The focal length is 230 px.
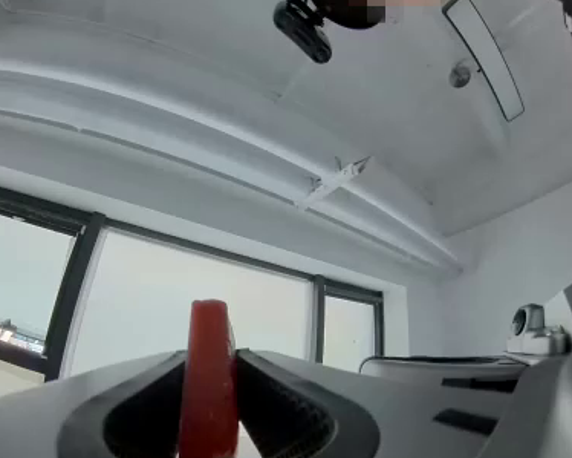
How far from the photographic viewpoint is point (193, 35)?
4.397 ft

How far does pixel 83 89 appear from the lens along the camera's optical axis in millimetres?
624

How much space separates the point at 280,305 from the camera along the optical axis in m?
1.64

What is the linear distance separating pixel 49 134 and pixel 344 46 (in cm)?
189.8

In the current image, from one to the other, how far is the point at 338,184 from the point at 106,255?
1.30 metres

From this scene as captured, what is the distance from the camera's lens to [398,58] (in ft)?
4.88

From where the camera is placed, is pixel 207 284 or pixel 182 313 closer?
pixel 182 313

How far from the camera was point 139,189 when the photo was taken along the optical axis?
3.167 feet

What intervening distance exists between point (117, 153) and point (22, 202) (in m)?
0.66

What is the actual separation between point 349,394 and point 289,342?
5.555 feet

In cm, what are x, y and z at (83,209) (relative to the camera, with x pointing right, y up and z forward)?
(-108.1, 12.4, 93.9)

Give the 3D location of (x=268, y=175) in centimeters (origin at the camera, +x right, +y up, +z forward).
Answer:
(-7.7, 25.5, 110.2)

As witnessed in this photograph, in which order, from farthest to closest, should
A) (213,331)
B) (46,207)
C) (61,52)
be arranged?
(46,207) > (61,52) > (213,331)

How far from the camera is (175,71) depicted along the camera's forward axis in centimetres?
130.0

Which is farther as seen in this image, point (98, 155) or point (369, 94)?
point (369, 94)

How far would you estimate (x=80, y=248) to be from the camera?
882mm

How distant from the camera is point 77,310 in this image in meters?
0.80

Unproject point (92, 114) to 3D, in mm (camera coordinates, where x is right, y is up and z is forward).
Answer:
(-730, 484, 654)

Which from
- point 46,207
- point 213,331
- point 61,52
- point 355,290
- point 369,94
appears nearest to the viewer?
point 213,331

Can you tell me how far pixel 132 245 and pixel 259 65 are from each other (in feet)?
5.30

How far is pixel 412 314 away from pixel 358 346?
591mm

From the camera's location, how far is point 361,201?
1469 mm

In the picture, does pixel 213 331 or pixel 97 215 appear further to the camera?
pixel 97 215
